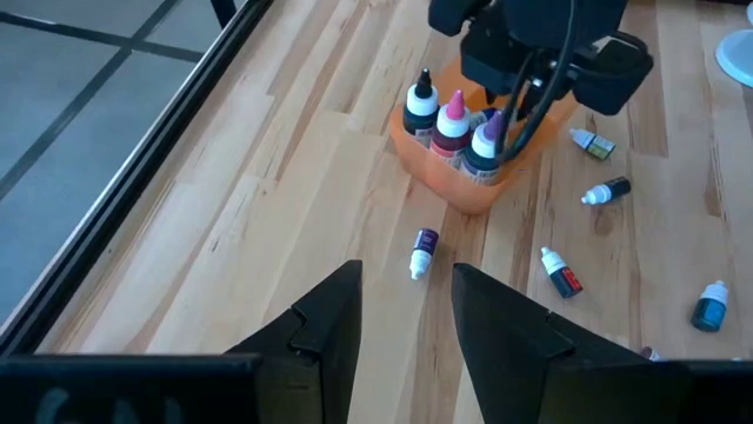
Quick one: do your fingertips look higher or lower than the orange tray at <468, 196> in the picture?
lower
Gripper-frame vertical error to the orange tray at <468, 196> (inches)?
down: 1.8 in
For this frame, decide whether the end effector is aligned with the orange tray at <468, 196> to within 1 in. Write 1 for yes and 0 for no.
0
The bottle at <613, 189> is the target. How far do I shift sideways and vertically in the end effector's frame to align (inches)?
right: 8.8 in, then down: 1.9 in
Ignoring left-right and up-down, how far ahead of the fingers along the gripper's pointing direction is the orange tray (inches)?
approx. 9.3 in
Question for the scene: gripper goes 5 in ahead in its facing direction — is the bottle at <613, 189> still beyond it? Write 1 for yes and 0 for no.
1
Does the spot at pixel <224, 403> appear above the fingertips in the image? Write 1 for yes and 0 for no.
0
